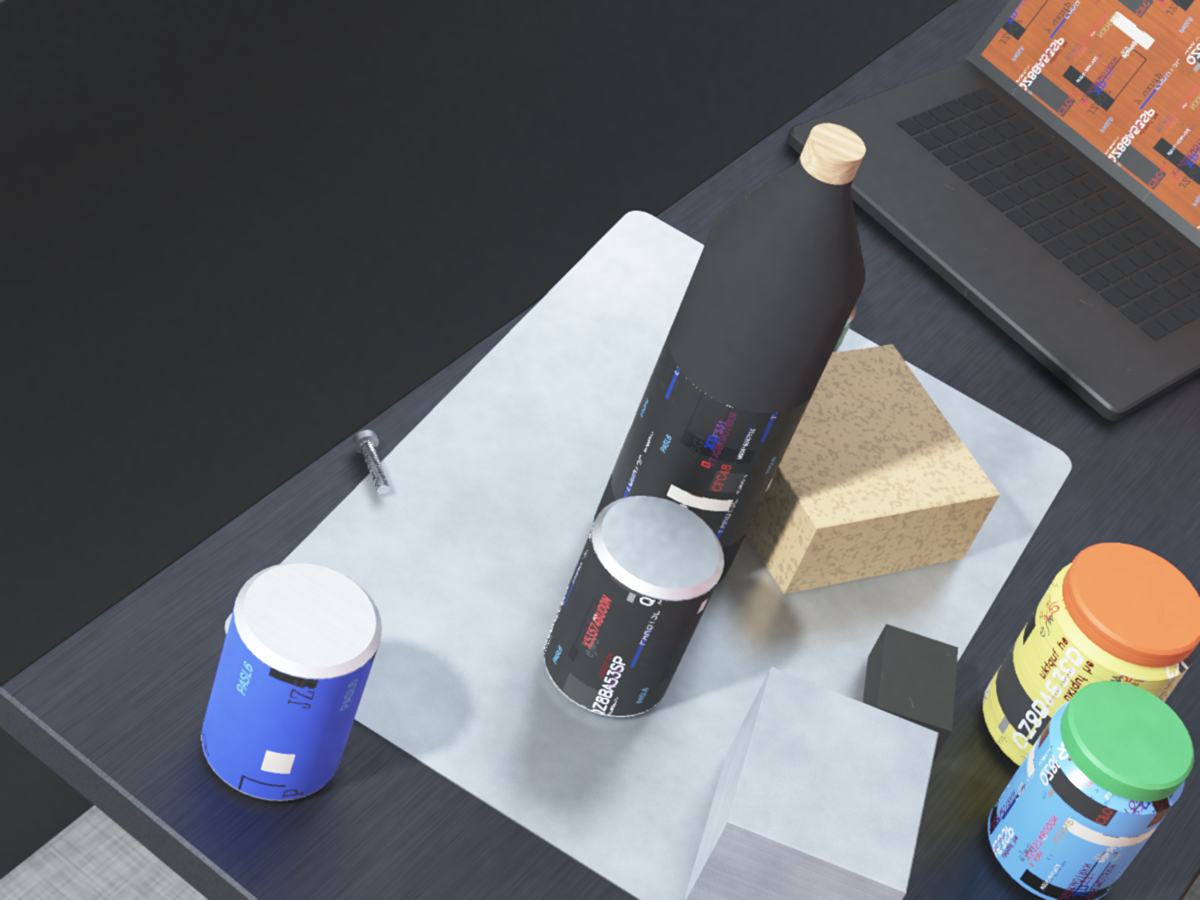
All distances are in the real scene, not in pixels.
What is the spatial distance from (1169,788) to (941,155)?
66.6cm

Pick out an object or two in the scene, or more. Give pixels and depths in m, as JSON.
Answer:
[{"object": "laptop", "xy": [1056, 186], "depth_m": 1.797}, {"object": "jar", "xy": [1091, 792], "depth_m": 1.256}]

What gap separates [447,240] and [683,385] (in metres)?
0.729

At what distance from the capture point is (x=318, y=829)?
1219 mm

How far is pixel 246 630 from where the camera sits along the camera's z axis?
1155 millimetres

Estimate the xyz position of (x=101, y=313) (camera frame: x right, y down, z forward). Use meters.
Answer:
(-0.331, -0.091, 1.576)

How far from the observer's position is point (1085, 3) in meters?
1.844

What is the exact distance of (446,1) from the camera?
67.88 inches

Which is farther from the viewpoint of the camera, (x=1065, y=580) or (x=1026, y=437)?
(x=1026, y=437)

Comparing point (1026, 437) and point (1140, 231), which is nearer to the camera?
point (1026, 437)

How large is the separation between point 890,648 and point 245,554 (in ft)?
1.232

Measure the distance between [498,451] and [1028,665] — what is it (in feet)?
1.126

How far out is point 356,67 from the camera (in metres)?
1.668

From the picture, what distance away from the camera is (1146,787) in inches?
49.07

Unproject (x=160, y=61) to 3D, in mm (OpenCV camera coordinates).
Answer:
(-268, -237, 1446)

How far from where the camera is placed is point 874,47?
2716 mm

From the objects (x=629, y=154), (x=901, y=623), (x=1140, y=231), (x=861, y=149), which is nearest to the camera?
(x=861, y=149)

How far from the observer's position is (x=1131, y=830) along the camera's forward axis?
126.8 centimetres
